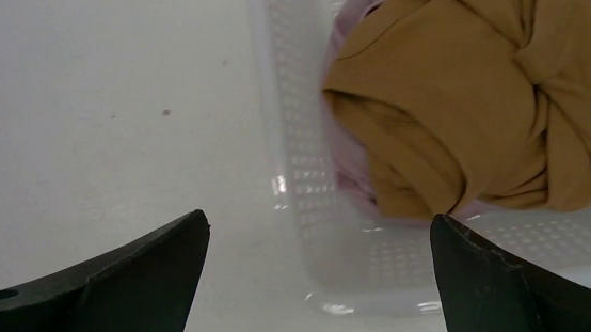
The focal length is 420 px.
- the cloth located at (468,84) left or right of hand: right
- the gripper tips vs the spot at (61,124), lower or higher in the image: lower
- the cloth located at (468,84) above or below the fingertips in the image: above
